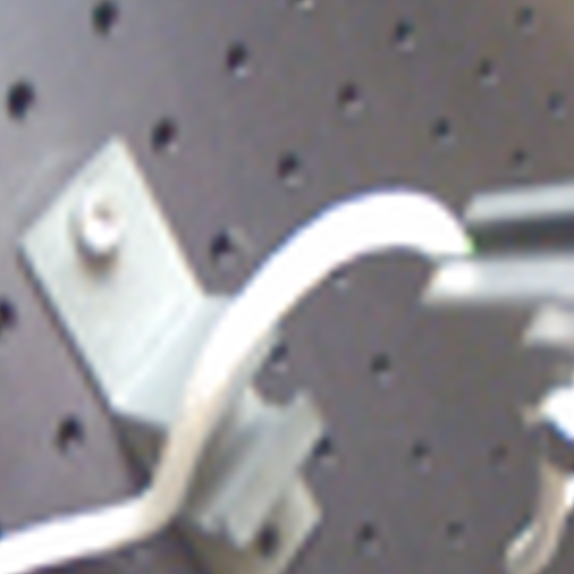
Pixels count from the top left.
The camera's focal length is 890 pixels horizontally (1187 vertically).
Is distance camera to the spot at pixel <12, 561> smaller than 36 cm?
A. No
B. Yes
B. Yes
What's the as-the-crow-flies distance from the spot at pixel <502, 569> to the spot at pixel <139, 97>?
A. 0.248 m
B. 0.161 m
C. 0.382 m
B. 0.161 m
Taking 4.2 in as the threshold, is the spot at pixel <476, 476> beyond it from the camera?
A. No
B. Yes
B. Yes
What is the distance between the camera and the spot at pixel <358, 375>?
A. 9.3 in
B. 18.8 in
A. 9.3 in
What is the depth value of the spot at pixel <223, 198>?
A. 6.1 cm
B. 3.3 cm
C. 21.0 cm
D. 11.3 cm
C. 21.0 cm
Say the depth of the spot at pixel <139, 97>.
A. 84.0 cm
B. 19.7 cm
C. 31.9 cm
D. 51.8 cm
B. 19.7 cm
